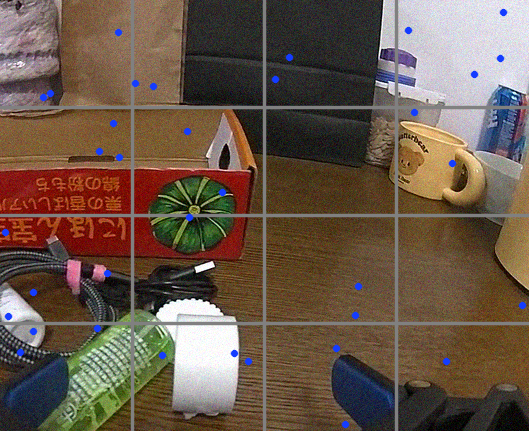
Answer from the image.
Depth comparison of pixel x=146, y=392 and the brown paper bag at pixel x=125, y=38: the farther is the brown paper bag at pixel x=125, y=38.
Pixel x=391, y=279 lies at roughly 31.1 centimetres from the camera.
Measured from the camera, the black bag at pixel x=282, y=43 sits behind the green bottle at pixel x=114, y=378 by 35.4 centimetres.
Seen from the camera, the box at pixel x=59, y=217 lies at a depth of 26.1 centimetres.
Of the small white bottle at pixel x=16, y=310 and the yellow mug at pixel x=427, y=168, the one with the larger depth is the yellow mug.
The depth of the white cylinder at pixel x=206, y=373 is 15.3 centimetres.
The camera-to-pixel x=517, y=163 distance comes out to 50.5 centimetres.
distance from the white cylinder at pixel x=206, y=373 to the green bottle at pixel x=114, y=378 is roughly 4.1 centimetres
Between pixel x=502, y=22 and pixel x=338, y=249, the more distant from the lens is pixel x=502, y=22.
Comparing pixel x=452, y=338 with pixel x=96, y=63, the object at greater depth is pixel x=96, y=63.
